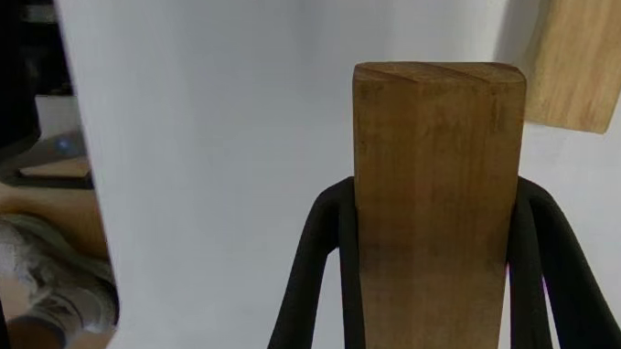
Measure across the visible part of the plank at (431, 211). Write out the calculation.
Actual span ≈ 2.9 cm
Opposite edges: (357, 211), (510, 212)
Span in the image = √((510 − 357)² + (212 − 211)²) = 153 px
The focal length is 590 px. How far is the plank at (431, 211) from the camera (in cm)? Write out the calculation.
Depth = focal length × actual span ÷ span in the image = 590 × 2.9 ÷ 153 = 11.2 cm
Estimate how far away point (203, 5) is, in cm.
23.2
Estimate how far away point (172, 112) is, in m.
0.250
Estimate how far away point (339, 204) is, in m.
0.114
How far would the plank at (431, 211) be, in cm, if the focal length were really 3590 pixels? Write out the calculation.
Depth = focal length × actual span ÷ span in the image = 3590 × 2.9 ÷ 153 = 68.0 cm
